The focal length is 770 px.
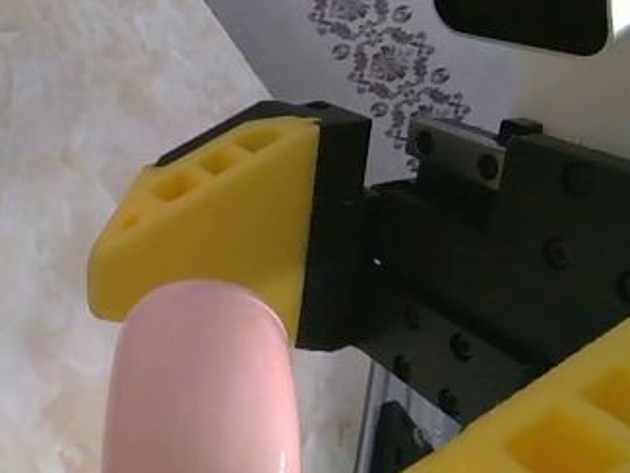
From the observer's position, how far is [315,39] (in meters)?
0.636

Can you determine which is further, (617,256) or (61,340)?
(61,340)

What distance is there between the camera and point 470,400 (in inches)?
7.06

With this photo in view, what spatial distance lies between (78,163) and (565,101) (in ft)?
0.831

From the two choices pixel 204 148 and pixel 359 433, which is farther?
pixel 359 433

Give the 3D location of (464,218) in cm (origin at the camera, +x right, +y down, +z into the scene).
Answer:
(3.3, -0.4, 17.9)

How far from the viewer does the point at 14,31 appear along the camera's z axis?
35.8cm

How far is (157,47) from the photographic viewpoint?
0.474 m

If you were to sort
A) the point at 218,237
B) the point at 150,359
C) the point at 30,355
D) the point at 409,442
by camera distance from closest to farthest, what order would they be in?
the point at 150,359 < the point at 218,237 < the point at 30,355 < the point at 409,442

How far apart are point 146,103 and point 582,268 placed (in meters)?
0.328

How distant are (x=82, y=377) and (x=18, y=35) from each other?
0.174m

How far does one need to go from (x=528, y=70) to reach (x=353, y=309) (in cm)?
7.3

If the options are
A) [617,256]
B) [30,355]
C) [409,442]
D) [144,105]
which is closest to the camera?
[617,256]

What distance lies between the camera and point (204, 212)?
6.51 inches

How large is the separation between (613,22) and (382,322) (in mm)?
94

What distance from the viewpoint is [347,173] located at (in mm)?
188

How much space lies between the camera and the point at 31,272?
306mm

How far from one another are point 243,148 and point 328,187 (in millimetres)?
23

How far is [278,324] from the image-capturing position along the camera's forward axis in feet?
0.284

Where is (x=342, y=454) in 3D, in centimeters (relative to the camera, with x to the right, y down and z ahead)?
(1.5, 13.1, 46.4)

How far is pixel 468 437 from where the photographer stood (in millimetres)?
98

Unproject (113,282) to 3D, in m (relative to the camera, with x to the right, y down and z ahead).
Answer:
(-0.042, 0.010, 0.156)

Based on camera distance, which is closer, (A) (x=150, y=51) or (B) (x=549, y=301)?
(B) (x=549, y=301)
